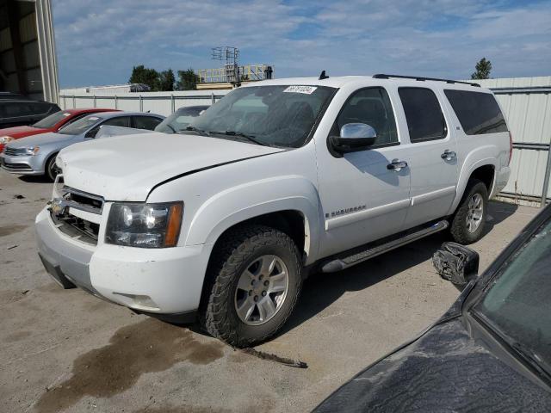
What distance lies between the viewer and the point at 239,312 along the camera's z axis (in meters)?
3.23

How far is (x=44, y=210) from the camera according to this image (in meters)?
3.77

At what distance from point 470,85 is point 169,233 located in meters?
4.57

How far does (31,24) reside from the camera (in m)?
25.2

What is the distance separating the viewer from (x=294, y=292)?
3.50 meters

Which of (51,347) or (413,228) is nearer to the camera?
(51,347)

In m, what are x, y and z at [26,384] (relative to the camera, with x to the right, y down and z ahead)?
(-1.58, 1.13, 2.93)

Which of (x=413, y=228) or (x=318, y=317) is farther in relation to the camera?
(x=413, y=228)

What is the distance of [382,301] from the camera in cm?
423

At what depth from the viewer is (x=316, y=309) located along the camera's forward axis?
403 cm

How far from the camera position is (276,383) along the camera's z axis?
117 inches

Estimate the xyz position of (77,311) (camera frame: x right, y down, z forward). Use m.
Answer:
(-1.68, 0.90, 3.92)

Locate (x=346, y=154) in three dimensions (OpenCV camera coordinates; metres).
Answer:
(0.58, -0.43, 3.78)

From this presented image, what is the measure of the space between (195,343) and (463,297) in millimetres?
2104

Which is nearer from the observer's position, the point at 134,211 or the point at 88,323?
the point at 134,211

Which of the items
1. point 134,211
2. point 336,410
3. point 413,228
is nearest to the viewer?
point 336,410

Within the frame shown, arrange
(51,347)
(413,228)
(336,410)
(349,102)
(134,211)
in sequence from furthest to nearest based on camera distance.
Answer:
1. (413,228)
2. (349,102)
3. (51,347)
4. (134,211)
5. (336,410)

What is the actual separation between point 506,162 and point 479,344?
16.7 feet

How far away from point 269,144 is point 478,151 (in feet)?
9.65

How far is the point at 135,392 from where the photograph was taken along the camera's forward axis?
285 cm

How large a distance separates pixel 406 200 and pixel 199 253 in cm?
231

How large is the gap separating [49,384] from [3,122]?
40.6 feet

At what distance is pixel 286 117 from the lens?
12.8 feet
